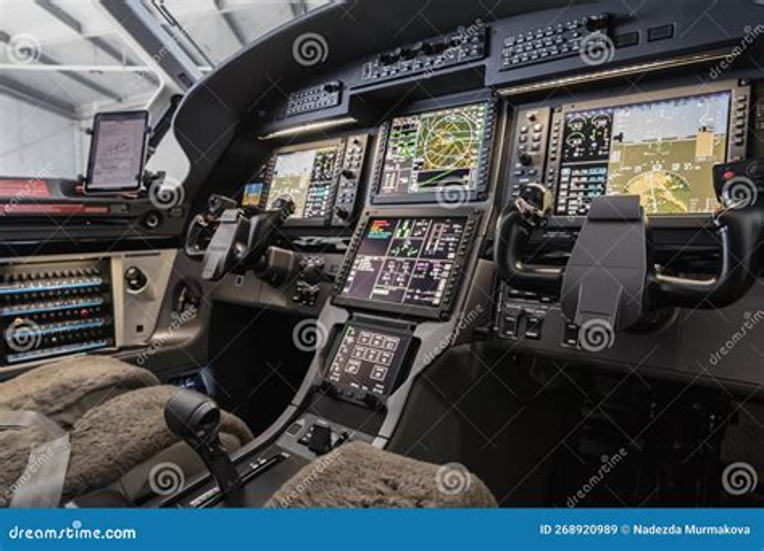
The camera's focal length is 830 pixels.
Check whether the distance from the camera to the avionics bezel at (650, 99) is below 0.6 metres. Answer yes or no.
Answer:
no
depth of the point at (523, 308)
Give it in m.
Answer:
1.21 metres
need distance the avionics bezel at (650, 99) to the point at (523, 308)
Give it in m.
Answer:
0.37 metres
camera to the point at (463, 36) distance pls
Give it in m.
Answer:
1.42 metres
How far away does the point at (510, 442) sit from the point where this was shot? Give it in m.
Answer:
1.33 metres
Along the viewing direction, how far away is the point at (602, 179)? Give it in m.
Answer:
1.24 metres
